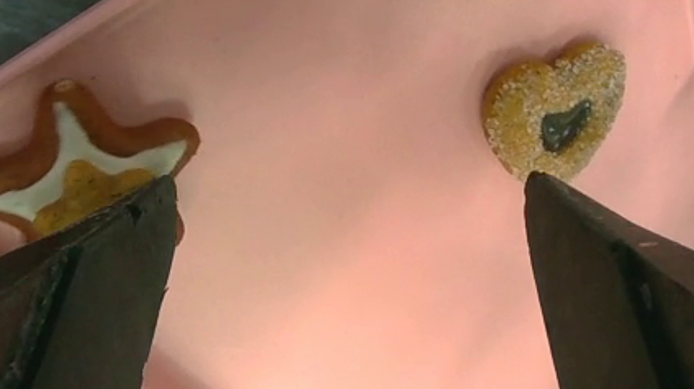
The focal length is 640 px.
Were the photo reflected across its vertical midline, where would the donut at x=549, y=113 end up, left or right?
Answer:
left
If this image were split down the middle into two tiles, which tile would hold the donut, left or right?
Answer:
right
